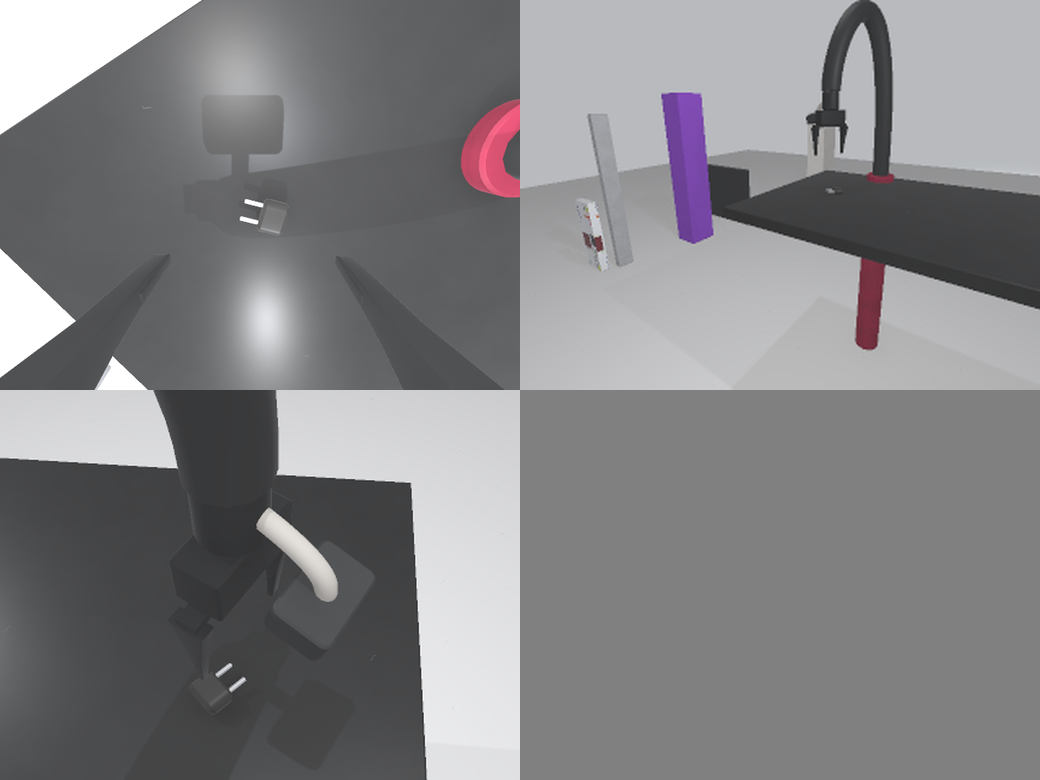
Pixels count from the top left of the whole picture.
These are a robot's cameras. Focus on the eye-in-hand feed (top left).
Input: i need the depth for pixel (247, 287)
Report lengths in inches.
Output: 9.5 in
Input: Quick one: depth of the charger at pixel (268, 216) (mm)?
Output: 197 mm
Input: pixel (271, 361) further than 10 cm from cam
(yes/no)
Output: Yes
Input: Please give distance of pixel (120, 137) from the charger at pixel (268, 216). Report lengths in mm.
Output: 158 mm
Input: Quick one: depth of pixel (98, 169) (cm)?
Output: 19.8 cm
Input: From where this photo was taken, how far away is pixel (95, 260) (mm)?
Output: 228 mm
